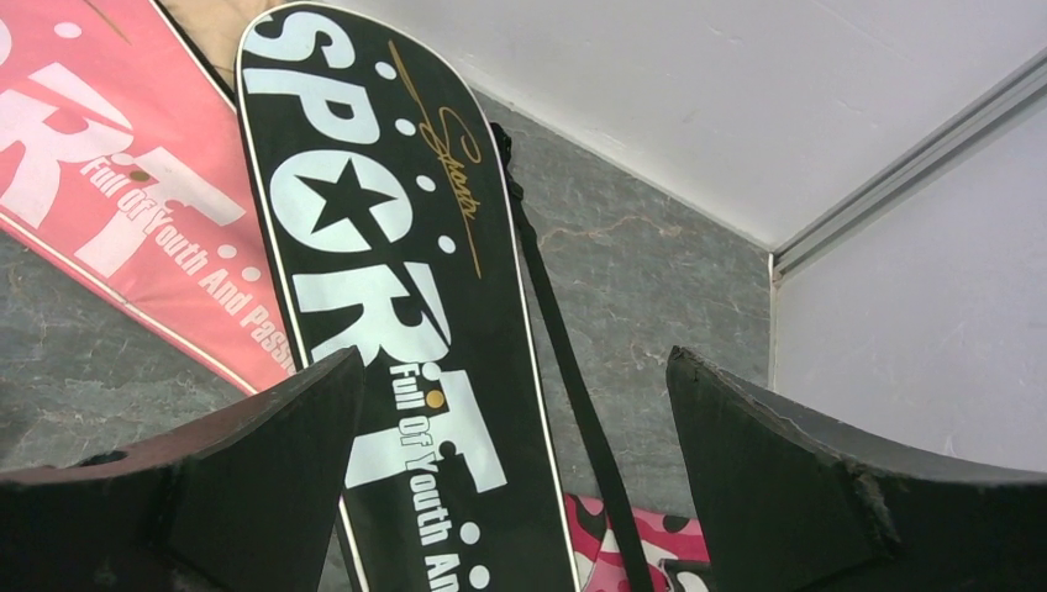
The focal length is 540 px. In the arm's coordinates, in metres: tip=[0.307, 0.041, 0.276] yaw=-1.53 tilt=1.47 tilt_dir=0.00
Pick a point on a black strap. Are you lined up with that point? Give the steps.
Black strap: pixel (594, 438)
Going straight down, the gripper lands at: (395, 504)
Error right in the picture ≈ 0.161 m
Error up in the picture ≈ 0.073 m
Picture right, in the arm's axes = (cos(yaw), sin(yaw)) = (cos(-1.53), sin(-1.53)) = (0.041, -0.999)
Picture up, in the arm's axes = (-sin(yaw), cos(yaw)) = (0.999, 0.041)
Move = error right × picture right + error up × picture up = 0.161 × (0.041, -0.999) + 0.073 × (0.999, 0.041) = (0.080, -0.158) m
Goal = tip + move = (0.307, 0.041) + (0.080, -0.158) = (0.387, -0.117) m
Length of the move = √(0.080² + (-0.158)²) = 0.177 m
Lined up (within 0.02 m)? 0.177 ≥ 0.02, so no
